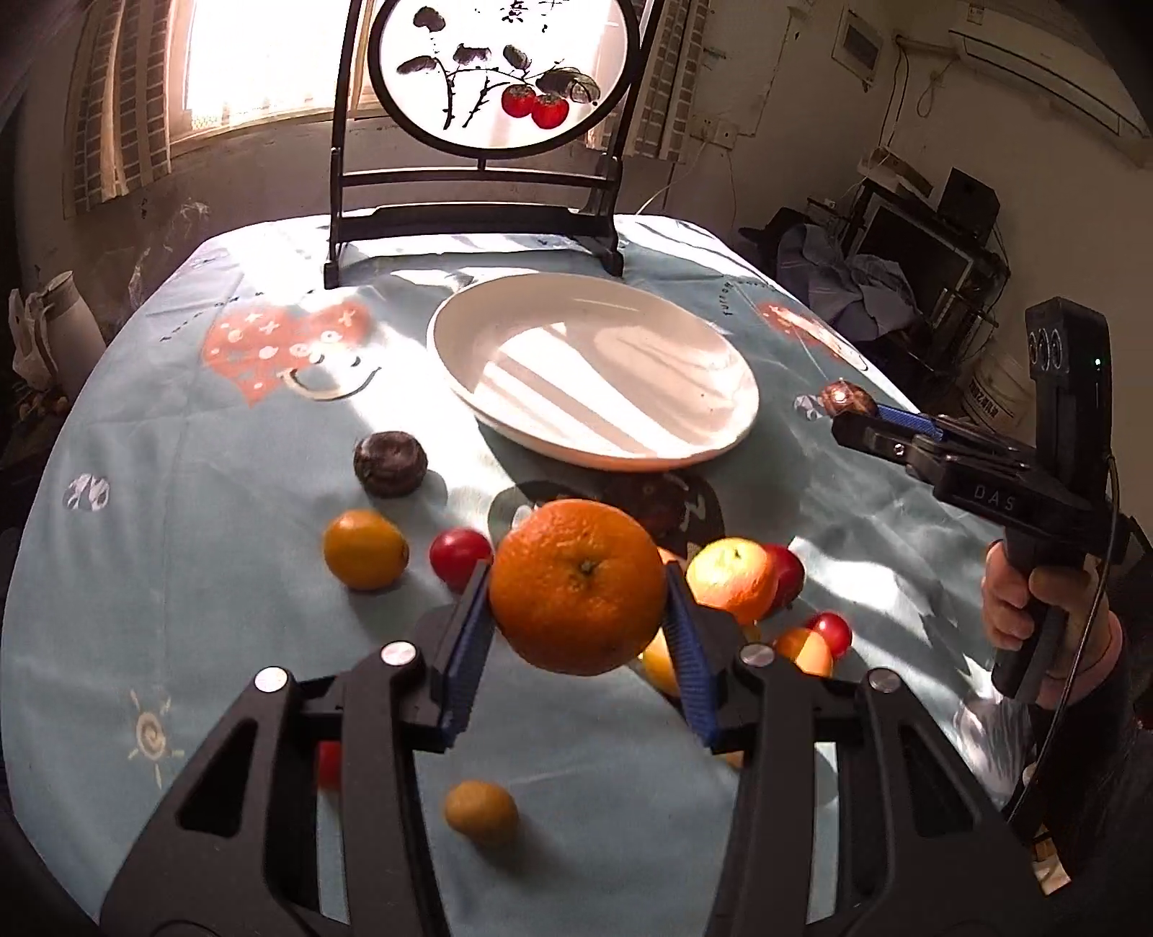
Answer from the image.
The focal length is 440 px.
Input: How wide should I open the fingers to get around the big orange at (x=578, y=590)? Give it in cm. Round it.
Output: 4 cm
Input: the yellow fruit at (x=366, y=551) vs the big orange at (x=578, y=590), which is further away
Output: The yellow fruit
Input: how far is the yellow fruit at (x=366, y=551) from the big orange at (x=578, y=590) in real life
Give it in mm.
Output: 126 mm
